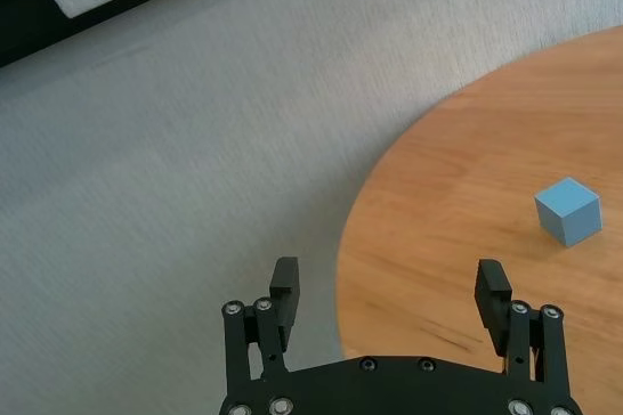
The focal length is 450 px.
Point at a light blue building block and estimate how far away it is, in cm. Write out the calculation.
Location: (568, 210)
Opposite edges: (542, 226), (598, 196)
Size in the image = sqrt((598 - 542)**2 + (226 - 196)**2) = 64 px
Actual size ~ 4.5 cm
Depth = focal length * actual size / size in the image = 450 * 4.5 / 64 = 31.6 cm
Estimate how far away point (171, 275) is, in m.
0.530
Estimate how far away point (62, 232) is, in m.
0.467
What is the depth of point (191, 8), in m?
0.432
